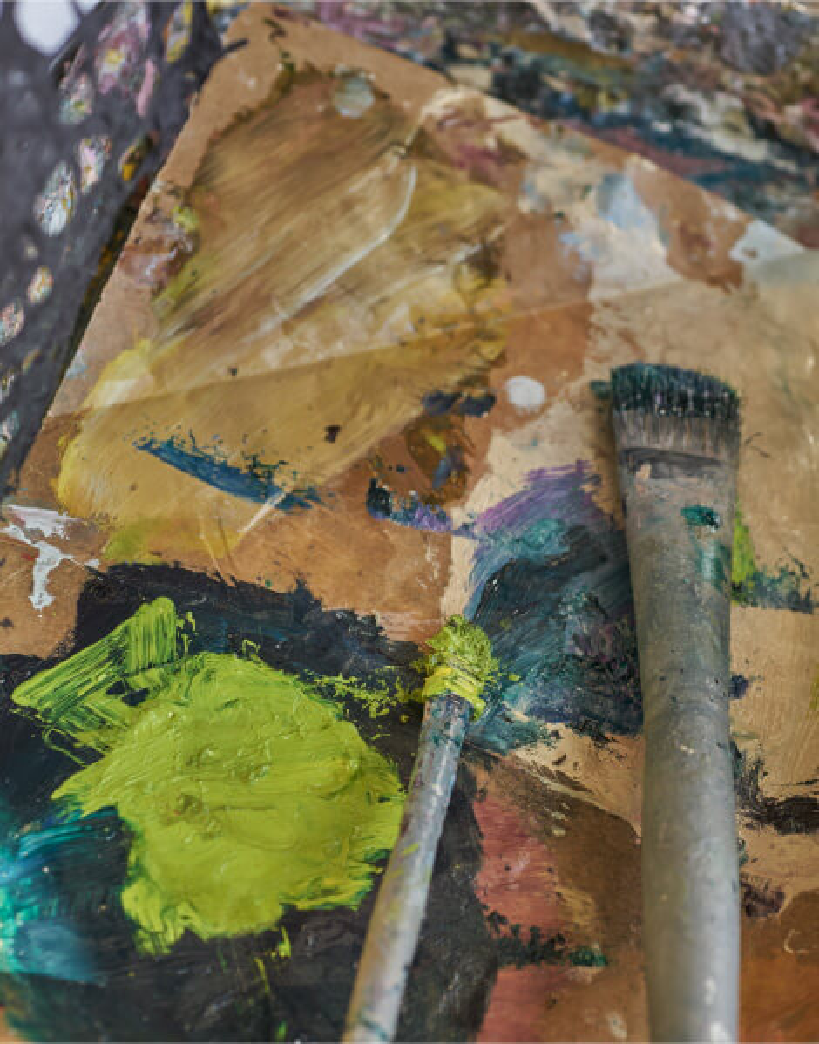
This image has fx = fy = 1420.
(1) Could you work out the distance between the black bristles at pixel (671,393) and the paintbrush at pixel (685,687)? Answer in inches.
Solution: 3.5 inches
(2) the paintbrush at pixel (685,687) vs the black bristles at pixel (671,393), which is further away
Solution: the black bristles
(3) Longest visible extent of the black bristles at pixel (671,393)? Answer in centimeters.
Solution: 3.4 centimeters
